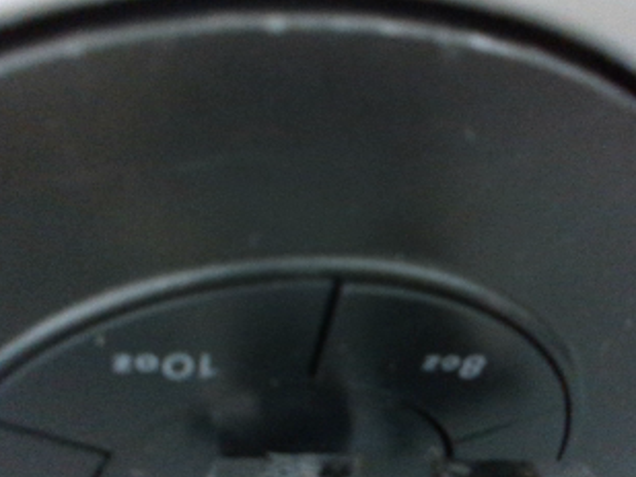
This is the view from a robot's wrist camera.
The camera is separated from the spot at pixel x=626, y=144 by 4.7 cm.
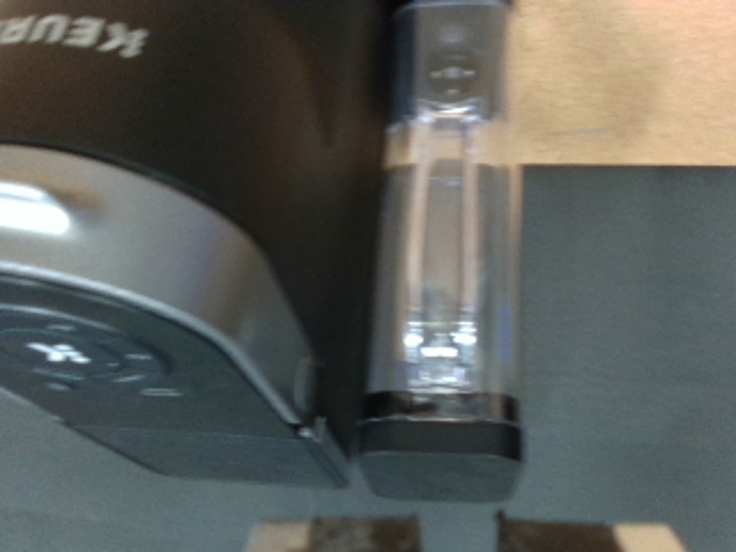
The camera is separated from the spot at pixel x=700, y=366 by 52.9 cm.
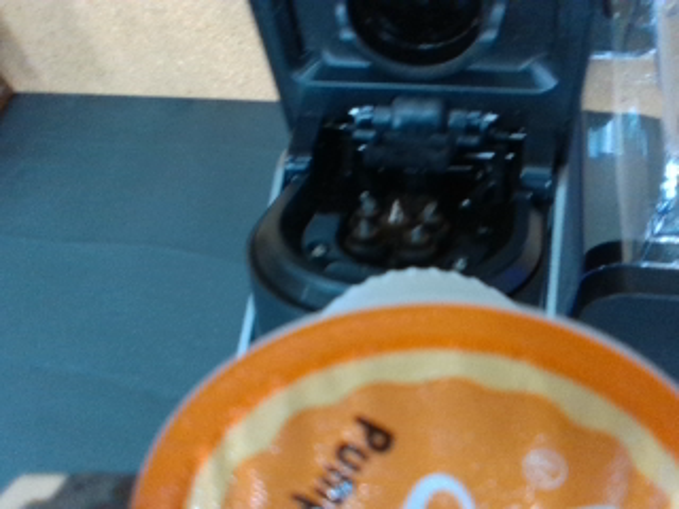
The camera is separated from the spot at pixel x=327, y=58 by 25.8 cm.
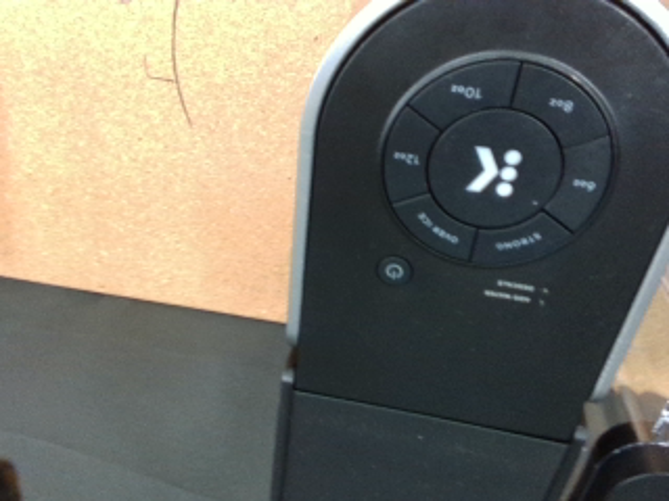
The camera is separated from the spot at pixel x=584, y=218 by 19.5 cm.
